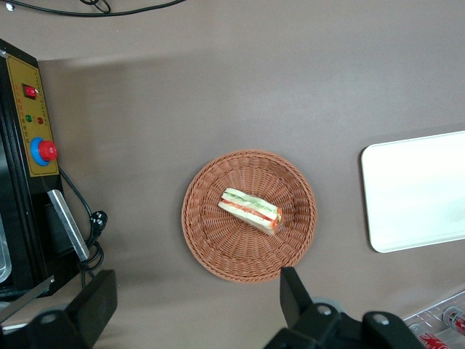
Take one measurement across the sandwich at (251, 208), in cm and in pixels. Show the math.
Physical size ≈ 5.5 cm
Endpoints: (245, 221), (258, 197)
Size in the image = √((258 − 245)² + (221 − 197)²) = 27 px
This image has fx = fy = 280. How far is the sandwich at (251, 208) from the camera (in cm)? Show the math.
Depth = focal length × physical size ÷ size in the image = 280 × 5.5 ÷ 27 = 57.0 cm
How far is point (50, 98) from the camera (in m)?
0.624
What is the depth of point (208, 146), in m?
0.651
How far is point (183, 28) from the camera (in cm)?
63.2
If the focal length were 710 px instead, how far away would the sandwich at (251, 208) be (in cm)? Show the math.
Depth = focal length × physical size ÷ size in the image = 710 × 5.5 ÷ 27 = 144.6 cm
